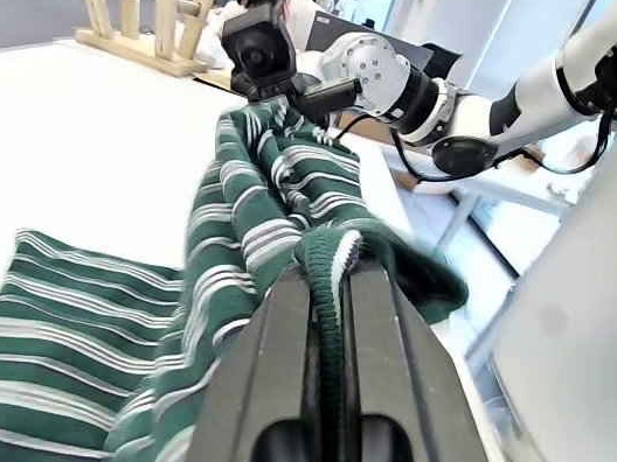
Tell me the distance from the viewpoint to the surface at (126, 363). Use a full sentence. The depth of the surface at (126, 363) is 8.5 inches.
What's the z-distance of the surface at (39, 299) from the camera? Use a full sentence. The camera sees the surface at (39, 299) at a depth of 9.2 inches.
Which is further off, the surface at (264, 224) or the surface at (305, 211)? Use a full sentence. Out of the surface at (264, 224) and the surface at (305, 211), the one further from the camera is the surface at (305, 211).
